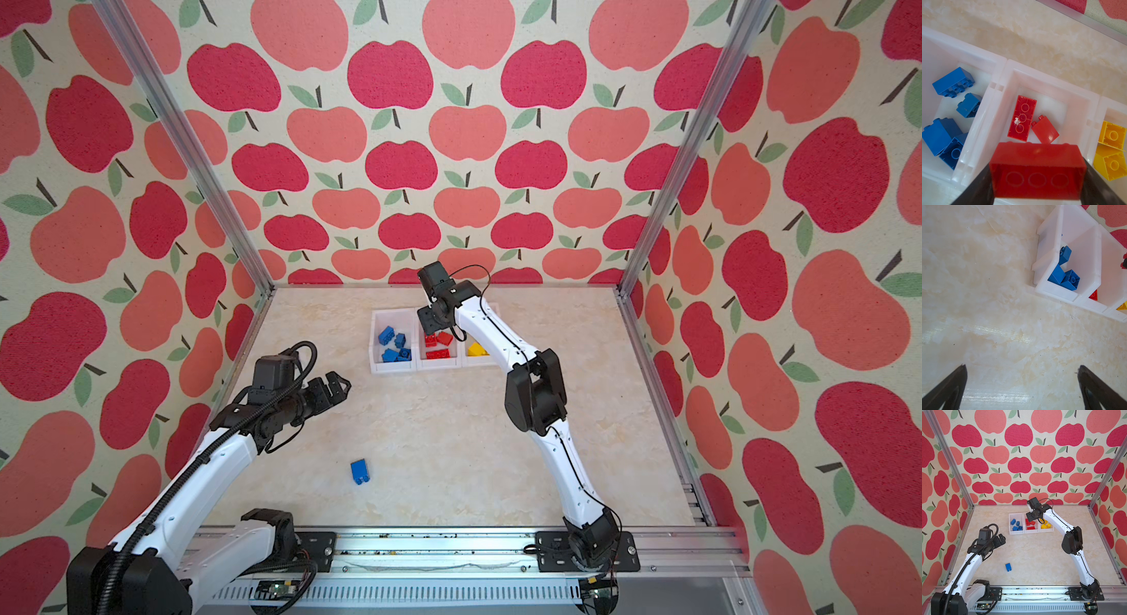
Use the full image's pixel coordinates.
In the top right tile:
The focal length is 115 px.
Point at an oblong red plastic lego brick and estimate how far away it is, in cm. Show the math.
Location: (1037, 166)
Edge pixels: (990, 169), (1085, 172)
Apparent size = √((1085 - 990)² + (172 - 169)²) = 95 px
Physical size ≈ 6.3 cm
Depth = focal length · physical size / apparent size = 115 · 6.3 / 95 = 7.6 cm
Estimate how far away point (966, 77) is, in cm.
18.4
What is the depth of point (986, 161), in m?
0.139
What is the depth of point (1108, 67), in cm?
23.0
